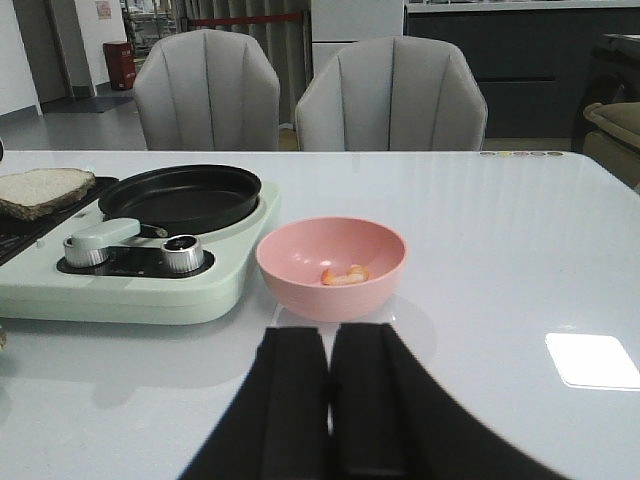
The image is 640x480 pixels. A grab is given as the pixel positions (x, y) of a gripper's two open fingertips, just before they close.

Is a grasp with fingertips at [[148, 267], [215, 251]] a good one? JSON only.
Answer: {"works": true}

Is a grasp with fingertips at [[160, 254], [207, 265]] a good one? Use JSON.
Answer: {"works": true}

